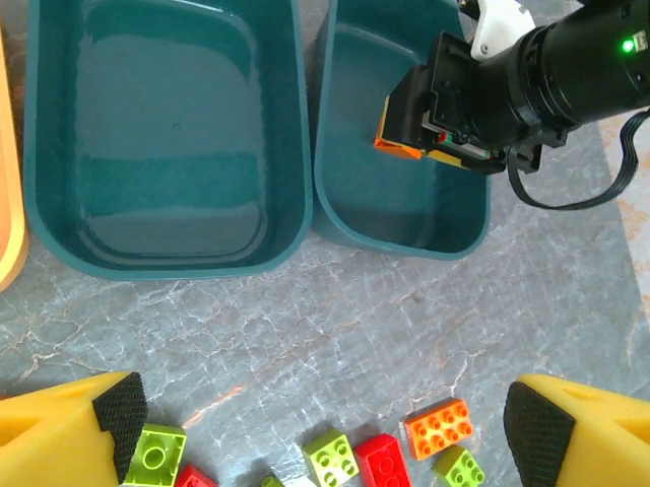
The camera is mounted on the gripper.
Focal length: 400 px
Operator: Tap the green brick at column 160, row 443 on its side nearest the small red lego at column 382, row 467. Does it scoot left or right as the camera sees it? Format: JSON
Robot: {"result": "left"}
Operator: Splitting the photo down the middle, which half would be wrong to throw away if the green brick at column 160, row 443 is needed, right or left? Format: JSON
Robot: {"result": "left"}
Operator: After spinning the image a half circle, would the orange lego at column 439, row 428 lie left or right of centre? Format: JSON
Robot: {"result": "left"}
Operator: Held up as a printed transparency and seen from its printed side, which side of the yellow-green lego at column 328, row 456 would the orange lego at column 439, row 428 be on, right or left? Format: JSON
Robot: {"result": "right"}
